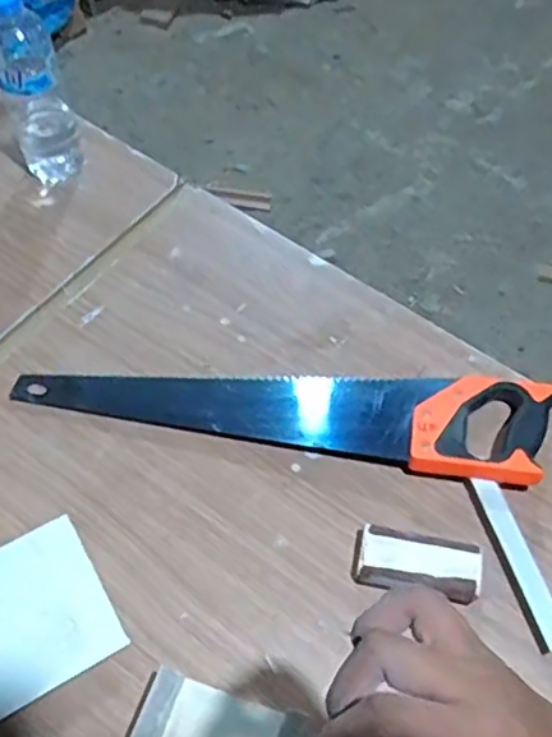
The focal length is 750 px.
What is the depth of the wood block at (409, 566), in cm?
66.3
